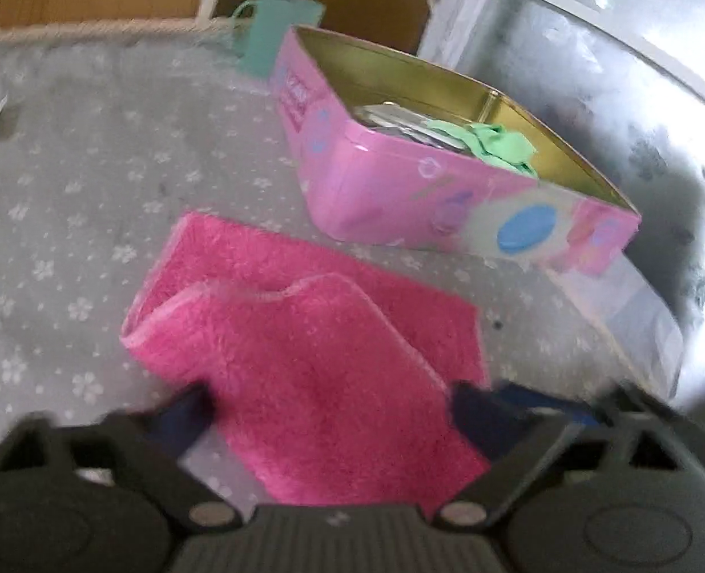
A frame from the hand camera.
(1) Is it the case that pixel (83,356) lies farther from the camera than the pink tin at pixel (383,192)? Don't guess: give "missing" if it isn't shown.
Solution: no
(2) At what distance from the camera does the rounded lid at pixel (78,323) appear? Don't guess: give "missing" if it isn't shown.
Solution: missing
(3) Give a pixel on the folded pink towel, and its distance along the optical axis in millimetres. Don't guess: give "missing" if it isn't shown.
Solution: (303,345), 154 mm
